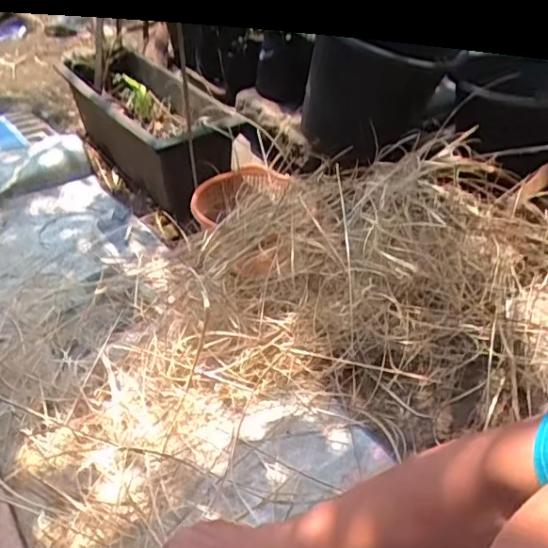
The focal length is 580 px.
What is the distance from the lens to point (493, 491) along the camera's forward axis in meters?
0.40

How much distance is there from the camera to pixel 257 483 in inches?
31.12

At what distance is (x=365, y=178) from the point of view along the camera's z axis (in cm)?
101.7

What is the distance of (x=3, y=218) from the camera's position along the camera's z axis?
137.2 centimetres

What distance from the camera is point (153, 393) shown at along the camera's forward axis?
36.55 inches

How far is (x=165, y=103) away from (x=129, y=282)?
0.59 m

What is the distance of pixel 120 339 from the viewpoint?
1030 mm

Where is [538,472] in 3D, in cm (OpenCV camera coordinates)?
(15.8, 11.8, 34.4)

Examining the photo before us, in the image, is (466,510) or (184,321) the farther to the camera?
(184,321)

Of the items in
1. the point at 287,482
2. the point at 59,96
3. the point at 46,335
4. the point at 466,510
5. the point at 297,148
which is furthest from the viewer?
the point at 59,96

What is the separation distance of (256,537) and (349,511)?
0.347 feet

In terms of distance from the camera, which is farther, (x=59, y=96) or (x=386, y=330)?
(x=59, y=96)

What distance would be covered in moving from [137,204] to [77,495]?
79.6 centimetres

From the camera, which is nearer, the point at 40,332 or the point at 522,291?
the point at 522,291

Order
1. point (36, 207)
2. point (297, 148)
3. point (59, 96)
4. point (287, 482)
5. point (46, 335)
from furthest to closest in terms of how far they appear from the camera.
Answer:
point (59, 96) → point (36, 207) → point (297, 148) → point (46, 335) → point (287, 482)

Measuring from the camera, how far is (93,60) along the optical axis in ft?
5.16

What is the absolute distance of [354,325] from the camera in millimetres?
906

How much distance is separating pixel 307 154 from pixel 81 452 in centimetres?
73.4

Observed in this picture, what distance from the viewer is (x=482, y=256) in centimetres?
96.4

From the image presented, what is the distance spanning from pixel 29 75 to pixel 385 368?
172.7 centimetres

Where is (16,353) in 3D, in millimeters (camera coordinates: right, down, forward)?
(-477, 147, 1065)

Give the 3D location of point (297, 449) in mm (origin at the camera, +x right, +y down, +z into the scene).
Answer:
(34, 256, 838)

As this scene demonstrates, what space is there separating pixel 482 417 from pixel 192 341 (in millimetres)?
458
